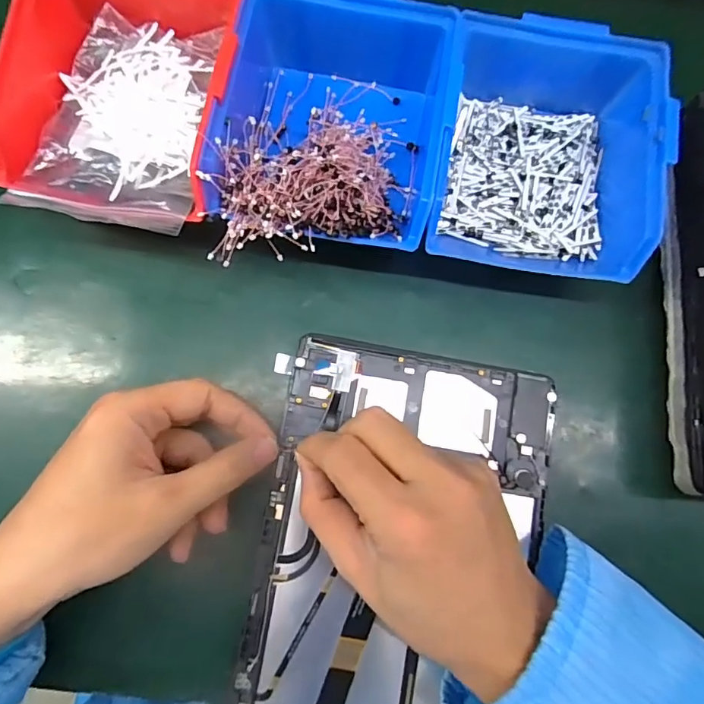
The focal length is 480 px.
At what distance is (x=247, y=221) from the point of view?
26.5cm

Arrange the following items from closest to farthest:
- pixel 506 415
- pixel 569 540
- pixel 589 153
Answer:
pixel 569 540 < pixel 506 415 < pixel 589 153

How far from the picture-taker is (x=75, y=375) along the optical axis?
29.0cm

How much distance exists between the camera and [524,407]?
275 millimetres

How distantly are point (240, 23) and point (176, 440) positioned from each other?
0.767ft

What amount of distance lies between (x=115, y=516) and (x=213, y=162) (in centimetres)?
18.1

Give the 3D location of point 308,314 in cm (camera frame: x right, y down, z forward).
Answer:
(-2.8, -2.4, 30.8)

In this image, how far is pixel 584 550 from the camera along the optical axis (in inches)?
9.50

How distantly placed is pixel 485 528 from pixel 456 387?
87mm

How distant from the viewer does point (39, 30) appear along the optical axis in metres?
0.274

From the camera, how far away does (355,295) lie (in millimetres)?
313

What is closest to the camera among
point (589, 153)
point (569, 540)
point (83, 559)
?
point (83, 559)

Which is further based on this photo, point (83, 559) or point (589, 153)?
point (589, 153)

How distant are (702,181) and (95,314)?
0.379 metres

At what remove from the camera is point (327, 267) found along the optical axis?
0.316 metres

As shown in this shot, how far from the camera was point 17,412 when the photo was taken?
286mm

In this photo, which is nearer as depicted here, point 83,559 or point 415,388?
point 83,559

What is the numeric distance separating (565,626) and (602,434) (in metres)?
0.132

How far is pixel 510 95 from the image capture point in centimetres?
33.1

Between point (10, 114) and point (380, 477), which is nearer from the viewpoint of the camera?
point (380, 477)

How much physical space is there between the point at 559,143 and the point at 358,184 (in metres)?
0.146

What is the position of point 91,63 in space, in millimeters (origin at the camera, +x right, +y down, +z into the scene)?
(-160, -177, 294)

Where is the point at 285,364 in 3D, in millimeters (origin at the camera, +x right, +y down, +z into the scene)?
(-39, 7, 278)
